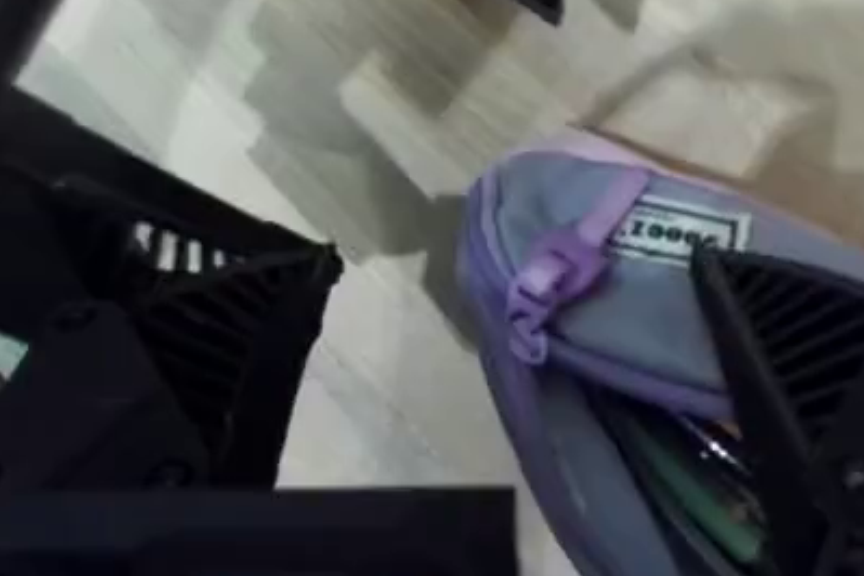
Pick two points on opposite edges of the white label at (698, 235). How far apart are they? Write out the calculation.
True size ~ 3.6 cm
Opposite edges: (623, 223), (746, 244)
Size in the image = sqrt((746 - 623)**2 + (244 - 223)**2) = 125 px
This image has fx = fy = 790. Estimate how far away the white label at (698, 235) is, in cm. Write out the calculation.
Distance from the camera = focal length * true size / size in the image = 790 * 3.6 / 125 = 22.8 cm
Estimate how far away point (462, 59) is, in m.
0.284
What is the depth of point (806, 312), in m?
0.151
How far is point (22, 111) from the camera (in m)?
0.187
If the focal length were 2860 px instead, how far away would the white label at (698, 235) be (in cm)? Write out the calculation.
Distance from the camera = focal length * true size / size in the image = 2860 * 3.6 / 125 = 82.4 cm
